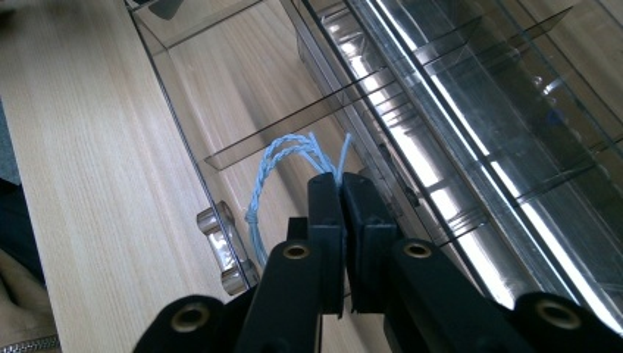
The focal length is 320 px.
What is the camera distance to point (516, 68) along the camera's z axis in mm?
212

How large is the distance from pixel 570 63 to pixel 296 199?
18.3 centimetres

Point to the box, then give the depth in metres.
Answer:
(227, 108), 0.228 metres

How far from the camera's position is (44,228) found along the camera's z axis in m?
0.21

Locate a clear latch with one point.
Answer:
[222, 244]

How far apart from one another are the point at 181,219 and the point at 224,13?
161 millimetres

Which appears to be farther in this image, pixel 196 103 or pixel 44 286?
pixel 44 286

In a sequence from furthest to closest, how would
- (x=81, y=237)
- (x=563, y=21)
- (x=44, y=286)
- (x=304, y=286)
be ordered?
1. (x=44, y=286)
2. (x=81, y=237)
3. (x=563, y=21)
4. (x=304, y=286)

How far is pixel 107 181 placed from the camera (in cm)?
22.0

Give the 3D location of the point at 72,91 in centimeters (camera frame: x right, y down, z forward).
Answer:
(-17.8, -6.4, 23.7)

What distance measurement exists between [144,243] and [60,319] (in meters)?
0.07

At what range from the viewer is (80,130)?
230 mm

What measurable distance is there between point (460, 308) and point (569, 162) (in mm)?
205

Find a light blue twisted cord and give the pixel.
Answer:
(262, 172)

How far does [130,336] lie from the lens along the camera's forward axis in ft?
0.64

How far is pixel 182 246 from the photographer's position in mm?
208

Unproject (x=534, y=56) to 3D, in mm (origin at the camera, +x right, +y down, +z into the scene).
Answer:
(141, -76, 199)

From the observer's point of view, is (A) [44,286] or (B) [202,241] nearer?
(B) [202,241]

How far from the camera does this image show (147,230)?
0.21 meters

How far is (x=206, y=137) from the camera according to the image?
22.4 centimetres
